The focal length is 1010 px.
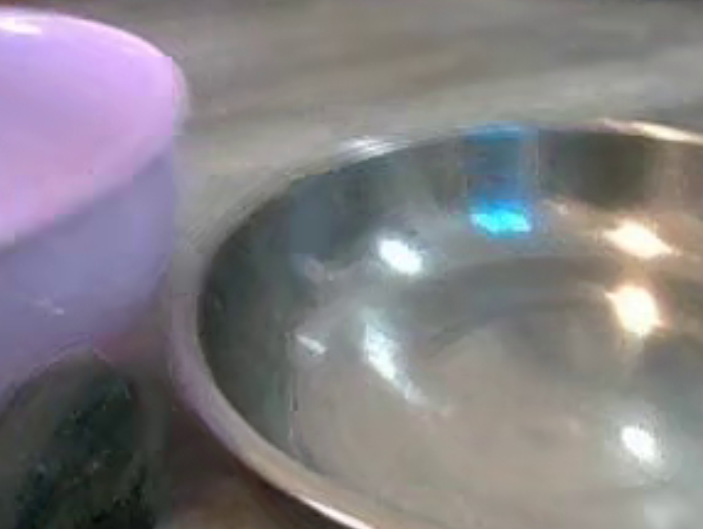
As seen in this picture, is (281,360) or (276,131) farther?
(276,131)

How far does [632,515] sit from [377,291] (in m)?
0.079

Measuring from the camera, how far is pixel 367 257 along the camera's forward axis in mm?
231

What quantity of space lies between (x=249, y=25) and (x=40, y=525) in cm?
40.6

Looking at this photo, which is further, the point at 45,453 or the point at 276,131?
the point at 276,131

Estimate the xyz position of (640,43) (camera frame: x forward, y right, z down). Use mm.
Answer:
(422, 121, -91)

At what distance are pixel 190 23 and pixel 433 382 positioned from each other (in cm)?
29.4

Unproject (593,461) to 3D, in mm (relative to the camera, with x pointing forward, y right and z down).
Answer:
(192, 48, 39)

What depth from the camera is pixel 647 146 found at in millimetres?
245

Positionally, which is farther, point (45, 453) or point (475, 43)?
point (475, 43)

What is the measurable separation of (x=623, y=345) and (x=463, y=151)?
61 millimetres

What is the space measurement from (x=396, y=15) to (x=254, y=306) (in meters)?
0.292

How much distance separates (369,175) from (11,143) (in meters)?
0.081

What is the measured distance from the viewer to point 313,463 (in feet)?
0.597

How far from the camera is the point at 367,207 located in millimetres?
235

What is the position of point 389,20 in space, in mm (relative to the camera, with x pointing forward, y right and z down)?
(458, 18, -106)

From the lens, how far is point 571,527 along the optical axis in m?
0.176

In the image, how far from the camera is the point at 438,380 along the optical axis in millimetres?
214

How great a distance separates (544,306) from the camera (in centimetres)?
23.3

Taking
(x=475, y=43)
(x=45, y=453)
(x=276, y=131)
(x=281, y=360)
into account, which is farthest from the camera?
(x=475, y=43)

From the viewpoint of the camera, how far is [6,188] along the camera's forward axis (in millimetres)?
232

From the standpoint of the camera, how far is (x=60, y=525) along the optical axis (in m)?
0.073

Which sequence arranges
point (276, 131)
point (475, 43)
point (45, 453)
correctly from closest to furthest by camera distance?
point (45, 453) → point (276, 131) → point (475, 43)
